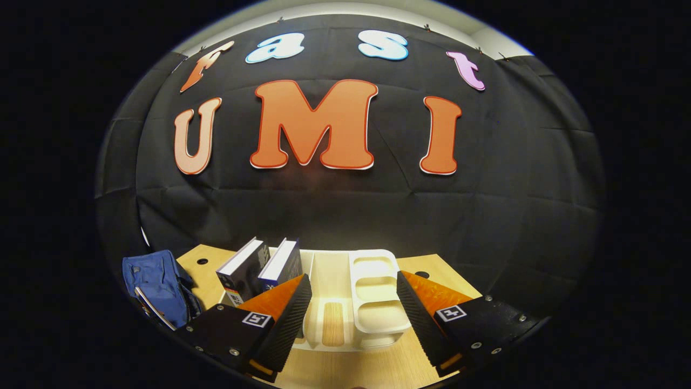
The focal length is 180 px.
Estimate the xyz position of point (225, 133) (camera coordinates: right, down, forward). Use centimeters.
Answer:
(-35.9, -22.2, 38.8)

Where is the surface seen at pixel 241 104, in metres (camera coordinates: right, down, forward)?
(-0.310, -0.316, 0.364)

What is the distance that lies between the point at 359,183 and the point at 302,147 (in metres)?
0.19

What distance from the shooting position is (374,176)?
460 millimetres

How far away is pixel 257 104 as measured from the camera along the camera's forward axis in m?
0.37

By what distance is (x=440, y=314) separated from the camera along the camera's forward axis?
62 millimetres

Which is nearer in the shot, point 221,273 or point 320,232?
point 221,273

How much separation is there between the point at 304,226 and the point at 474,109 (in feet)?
2.52

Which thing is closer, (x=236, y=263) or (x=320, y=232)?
(x=236, y=263)

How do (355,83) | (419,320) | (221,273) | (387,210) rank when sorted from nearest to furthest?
1. (419,320)
2. (221,273)
3. (355,83)
4. (387,210)

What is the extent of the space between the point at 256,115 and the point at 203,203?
39.5 cm

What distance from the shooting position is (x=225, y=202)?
0.47 metres

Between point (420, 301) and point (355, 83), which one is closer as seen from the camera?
point (420, 301)

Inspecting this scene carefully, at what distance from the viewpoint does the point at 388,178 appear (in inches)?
18.31

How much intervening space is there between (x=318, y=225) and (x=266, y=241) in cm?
20.5

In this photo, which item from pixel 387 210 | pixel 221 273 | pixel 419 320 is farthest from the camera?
pixel 387 210

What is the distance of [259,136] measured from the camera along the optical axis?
39.9cm

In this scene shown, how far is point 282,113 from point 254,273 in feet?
1.39

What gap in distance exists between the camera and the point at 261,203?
0.48 m

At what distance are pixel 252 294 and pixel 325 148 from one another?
0.40 metres

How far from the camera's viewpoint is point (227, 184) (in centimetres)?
44.9

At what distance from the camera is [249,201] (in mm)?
476

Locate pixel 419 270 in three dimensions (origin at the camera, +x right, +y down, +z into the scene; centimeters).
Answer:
(24.5, 27.5, 50.2)
